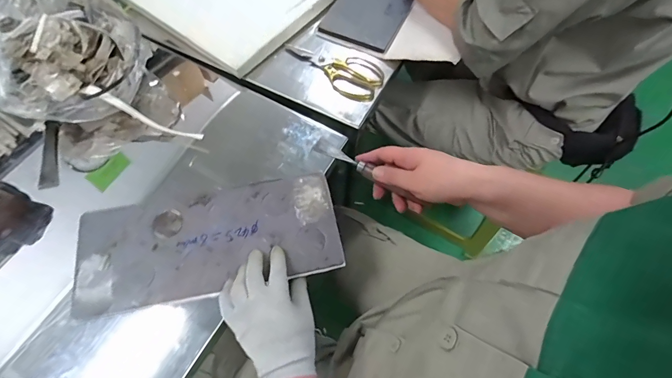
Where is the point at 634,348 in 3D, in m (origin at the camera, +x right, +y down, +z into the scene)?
(0.154, 0.082, 0.183)

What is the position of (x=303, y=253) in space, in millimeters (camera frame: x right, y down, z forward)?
(-45, 90, 489)

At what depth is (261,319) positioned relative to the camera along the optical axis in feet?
1.366

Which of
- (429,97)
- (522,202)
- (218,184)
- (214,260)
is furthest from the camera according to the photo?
(429,97)

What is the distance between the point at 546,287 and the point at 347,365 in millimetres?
349

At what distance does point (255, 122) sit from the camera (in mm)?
597

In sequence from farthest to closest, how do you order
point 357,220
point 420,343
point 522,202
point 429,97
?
point 429,97, point 357,220, point 522,202, point 420,343

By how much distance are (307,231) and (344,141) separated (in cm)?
17.6

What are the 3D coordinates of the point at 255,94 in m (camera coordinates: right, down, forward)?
(-0.144, -0.168, 0.629)

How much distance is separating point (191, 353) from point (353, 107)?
17.32 inches

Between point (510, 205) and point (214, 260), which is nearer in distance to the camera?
point (510, 205)

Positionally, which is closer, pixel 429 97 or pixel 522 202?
pixel 522 202

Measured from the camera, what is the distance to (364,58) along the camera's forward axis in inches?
26.00

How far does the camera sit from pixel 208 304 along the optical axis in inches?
18.09

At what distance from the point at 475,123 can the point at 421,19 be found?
9.58 inches

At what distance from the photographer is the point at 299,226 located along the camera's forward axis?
505 mm

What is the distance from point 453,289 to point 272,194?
31.0 cm

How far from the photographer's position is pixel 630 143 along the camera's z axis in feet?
2.330

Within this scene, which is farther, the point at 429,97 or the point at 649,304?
the point at 429,97

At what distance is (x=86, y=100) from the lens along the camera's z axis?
0.555 meters

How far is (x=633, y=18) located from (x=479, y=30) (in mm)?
179

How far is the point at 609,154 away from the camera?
72.1cm

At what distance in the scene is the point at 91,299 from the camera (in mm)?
452
